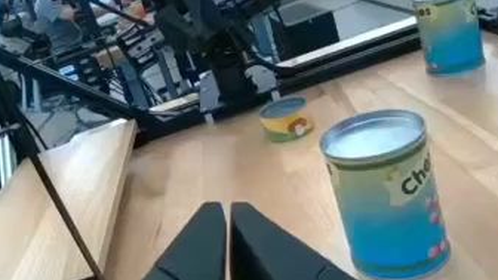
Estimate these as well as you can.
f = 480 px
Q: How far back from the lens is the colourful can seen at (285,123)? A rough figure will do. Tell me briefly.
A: The colourful can seen at (285,123) is at a depth of 23 in.
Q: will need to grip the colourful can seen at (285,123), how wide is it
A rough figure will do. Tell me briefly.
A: The breadth of the colourful can seen at (285,123) is about 2 in.
